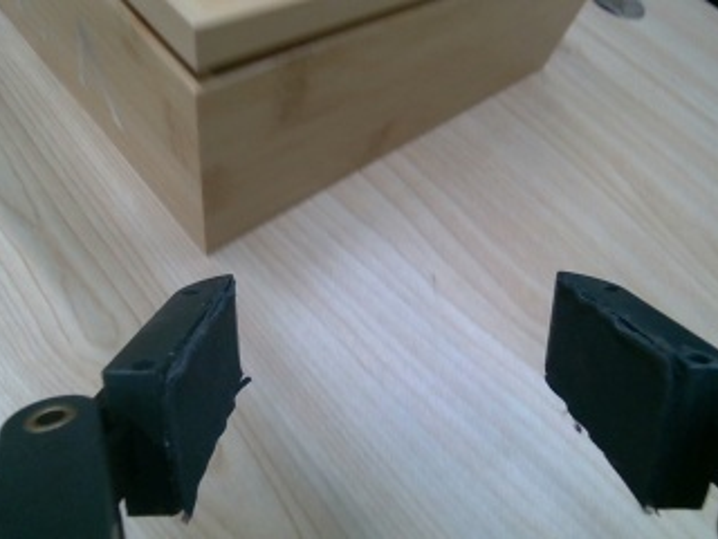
(1) How far does the camera sit from the spot at (95, 293)?
Solution: 15.9 centimetres
(2) How far does the camera sit from the spot at (716, 241)?
Solution: 24.4 centimetres
(3) How far does the camera sit from the spot at (351, 488)?
Solution: 14.7 centimetres
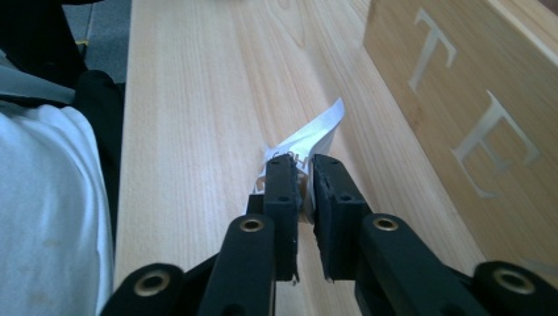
(4) How far does the camera sit from the spot at (484, 237)?
Solution: 11.7 centimetres
(5) How far does the camera sit from the spot at (382, 95)?
Solution: 17.0 centimetres
(6) How far does the camera sit from the spot at (288, 206)?
Solution: 7.4 centimetres
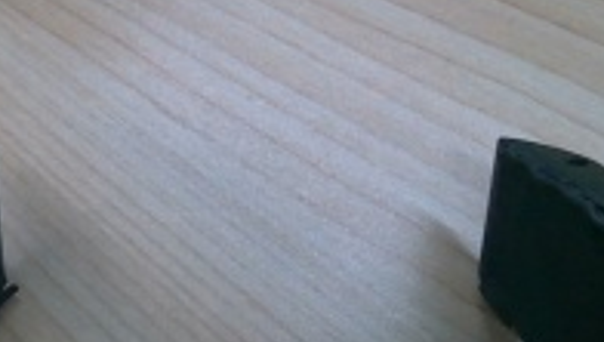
(7) How far does the camera sit from the spot at (371, 127)?
Solution: 11.8 centimetres
(8) How far does the camera sit from the spot at (500, 78)?
Solution: 12.7 centimetres
(9) How far does the camera sit from the spot at (580, 81)?
Solution: 12.9 centimetres
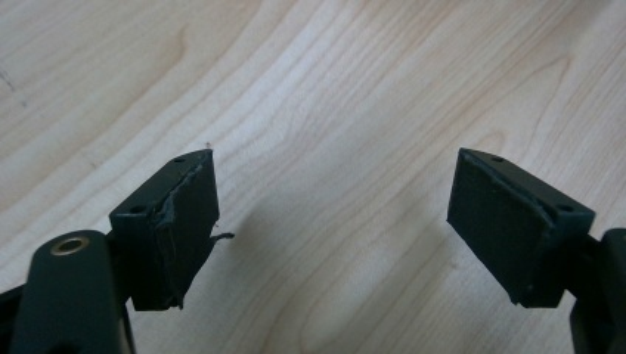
(10) How far does the camera sit from the spot at (443, 151)?
Solution: 11.8 centimetres
(11) How far does the camera sit from the spot at (362, 196)?
Solution: 11.3 centimetres
(12) How far does the camera sit from the spot at (211, 309)?
Solution: 10.1 centimetres
